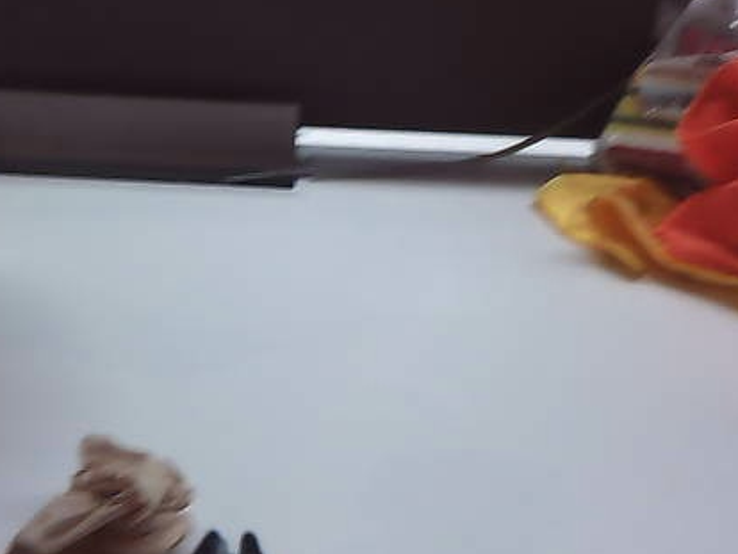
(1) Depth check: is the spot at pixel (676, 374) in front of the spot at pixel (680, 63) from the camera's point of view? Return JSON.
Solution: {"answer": true}
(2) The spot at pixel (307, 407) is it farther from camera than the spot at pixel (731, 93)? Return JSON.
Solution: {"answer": false}
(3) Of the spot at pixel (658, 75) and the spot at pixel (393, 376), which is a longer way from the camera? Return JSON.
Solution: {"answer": "spot at pixel (658, 75)"}
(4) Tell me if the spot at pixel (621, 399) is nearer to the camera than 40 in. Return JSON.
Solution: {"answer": true}
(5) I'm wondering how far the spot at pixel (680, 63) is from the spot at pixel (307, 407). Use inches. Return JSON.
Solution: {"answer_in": 18.1}
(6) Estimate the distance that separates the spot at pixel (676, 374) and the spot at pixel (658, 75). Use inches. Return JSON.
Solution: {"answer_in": 12.6}
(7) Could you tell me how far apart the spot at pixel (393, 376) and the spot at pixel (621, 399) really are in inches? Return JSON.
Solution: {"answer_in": 4.9}
